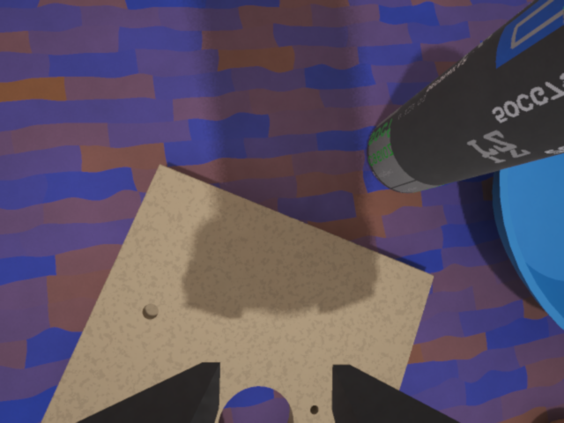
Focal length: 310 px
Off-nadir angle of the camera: 10 deg
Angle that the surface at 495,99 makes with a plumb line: 0 deg
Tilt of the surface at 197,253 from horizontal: 0 deg
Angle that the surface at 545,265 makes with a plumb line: 90 deg
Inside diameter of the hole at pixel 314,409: 0.2 inches
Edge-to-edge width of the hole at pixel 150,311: 0.3 inches
